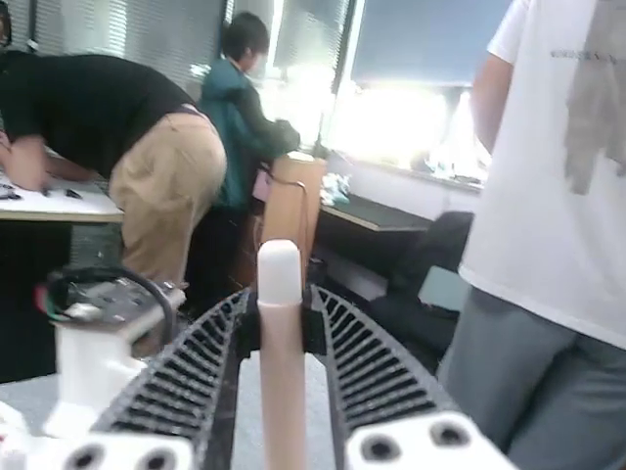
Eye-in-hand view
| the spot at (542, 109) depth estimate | 62.4 cm. |
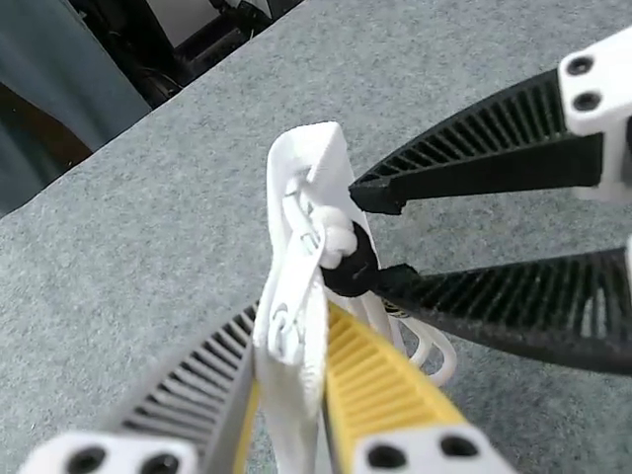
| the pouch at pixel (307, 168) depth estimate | 16.0 cm. |
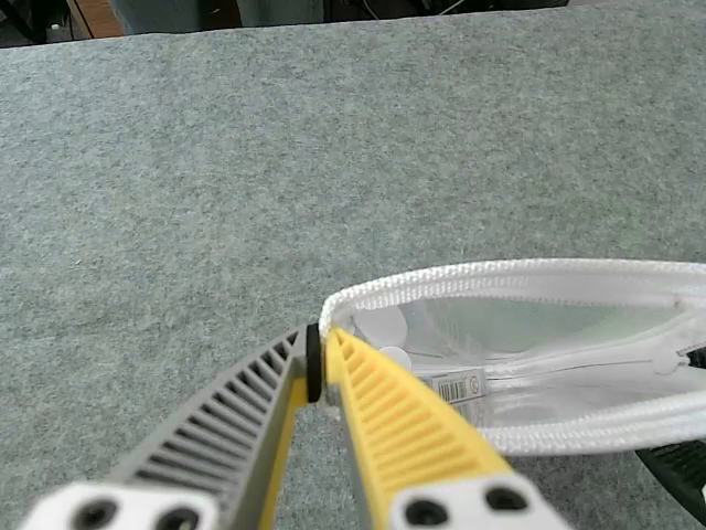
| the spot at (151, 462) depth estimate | 8.5 cm. |
